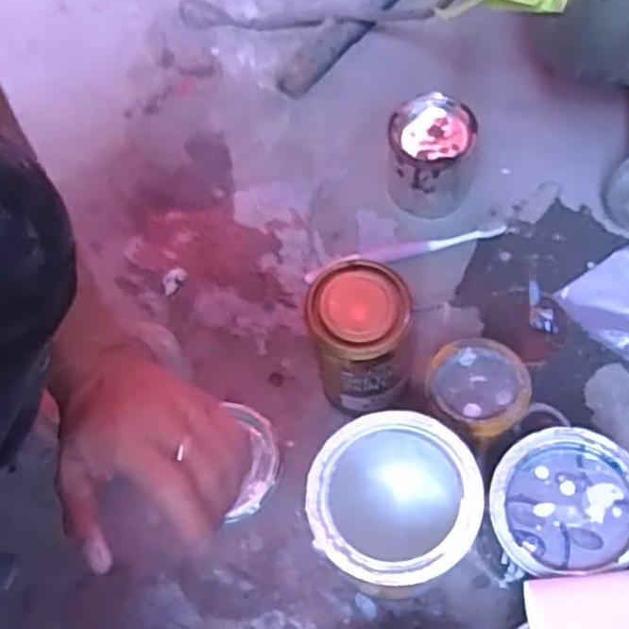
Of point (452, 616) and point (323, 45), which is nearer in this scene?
point (452, 616)

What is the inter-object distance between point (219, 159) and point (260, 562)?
38.4 centimetres

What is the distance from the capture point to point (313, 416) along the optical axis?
0.590 metres

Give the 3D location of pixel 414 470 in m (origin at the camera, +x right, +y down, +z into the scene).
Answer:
(0.079, 0.124, 0.546)

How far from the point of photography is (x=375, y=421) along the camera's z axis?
1.458 feet

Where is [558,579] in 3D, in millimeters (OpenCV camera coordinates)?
(146, 158, 393)

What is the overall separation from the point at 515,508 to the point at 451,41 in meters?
0.504

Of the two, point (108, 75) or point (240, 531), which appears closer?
point (240, 531)

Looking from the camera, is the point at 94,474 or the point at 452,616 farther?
the point at 452,616

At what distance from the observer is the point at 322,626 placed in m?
0.512

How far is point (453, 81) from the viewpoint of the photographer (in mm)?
735

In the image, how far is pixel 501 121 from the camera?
0.709 m

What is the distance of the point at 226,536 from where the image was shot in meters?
0.552

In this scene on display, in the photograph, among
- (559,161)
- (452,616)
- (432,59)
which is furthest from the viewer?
(432,59)

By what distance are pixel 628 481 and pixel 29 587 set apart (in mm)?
452

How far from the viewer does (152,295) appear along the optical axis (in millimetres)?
657

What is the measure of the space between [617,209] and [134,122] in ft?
1.528

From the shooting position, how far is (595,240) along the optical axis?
2.074 ft

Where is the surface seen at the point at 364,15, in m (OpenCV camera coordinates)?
(0.052, -0.284, 0.746)

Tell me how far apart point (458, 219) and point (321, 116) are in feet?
0.581

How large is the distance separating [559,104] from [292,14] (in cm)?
28.6

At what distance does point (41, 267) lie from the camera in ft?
0.833

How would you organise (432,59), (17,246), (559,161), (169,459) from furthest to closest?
(432,59), (559,161), (169,459), (17,246)
